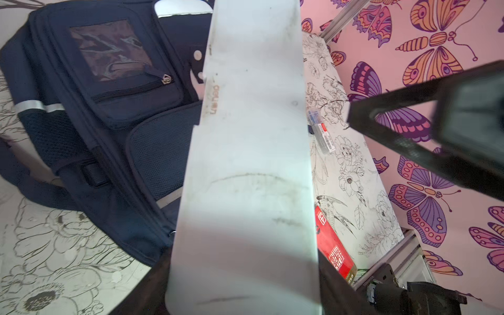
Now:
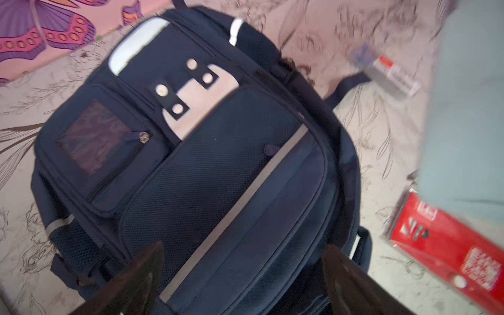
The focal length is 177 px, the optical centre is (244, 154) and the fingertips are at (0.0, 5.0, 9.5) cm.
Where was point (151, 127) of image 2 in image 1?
[174, 76]
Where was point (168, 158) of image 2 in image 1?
[185, 106]
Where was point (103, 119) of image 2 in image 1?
[129, 42]
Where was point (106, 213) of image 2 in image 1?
[112, 119]
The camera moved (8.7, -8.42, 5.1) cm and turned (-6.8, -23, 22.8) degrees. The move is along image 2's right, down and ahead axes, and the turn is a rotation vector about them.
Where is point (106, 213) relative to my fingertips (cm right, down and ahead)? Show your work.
In image 1: (112, 119)
Lens distortion: small
Without the rotation = (112, 119) rotated by (6.8, 23, -22.8) degrees = (192, 138)
Shift in x = 192 - 106 = 86 px
Pixels from centre = 192 - 244 = -52 px
Depth = (focal length * move right - pixels from centre * move ahead) / shift = (177 * 8.7 - (-52) * 5.1) / 86 = (1539.9 - (-265.2)) / 86 = 1805.1 / 86 = 21.0 cm
Right of the camera: about -16.4 cm
Down from the camera: about 6.5 cm
Offset = (right, down, depth) - fingertips = (-16.4, 6.5, 21.0) - (0.0, 5.0, 9.5) = (-16.4, 1.5, 11.5) cm
If I closed now, would that point be between the fingertips? no
